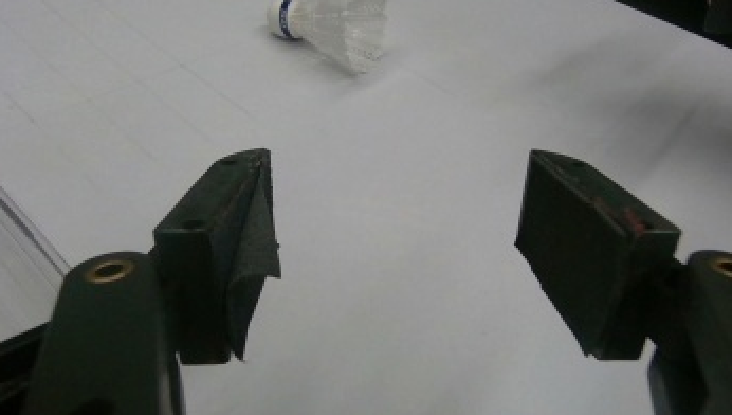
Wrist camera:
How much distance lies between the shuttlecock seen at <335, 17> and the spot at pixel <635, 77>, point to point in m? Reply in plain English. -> The shuttlecock seen at <335, 17> and the spot at pixel <635, 77> are 0.250 m apart.
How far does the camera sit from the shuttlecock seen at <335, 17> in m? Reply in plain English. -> The depth at the shuttlecock seen at <335, 17> is 0.282 m.
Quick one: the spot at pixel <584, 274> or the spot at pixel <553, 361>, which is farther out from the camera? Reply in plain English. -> As for the spot at pixel <553, 361> and the spot at pixel <584, 274>, the farther away is the spot at pixel <553, 361>.
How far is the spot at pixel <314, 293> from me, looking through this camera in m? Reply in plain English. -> The z-distance from the camera to the spot at pixel <314, 293> is 0.200 m.
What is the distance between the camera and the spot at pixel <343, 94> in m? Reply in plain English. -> The spot at pixel <343, 94> sits 0.298 m from the camera.
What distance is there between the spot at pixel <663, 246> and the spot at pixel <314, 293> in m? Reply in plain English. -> A straight line from the spot at pixel <663, 246> to the spot at pixel <314, 293> would be 0.148 m long.
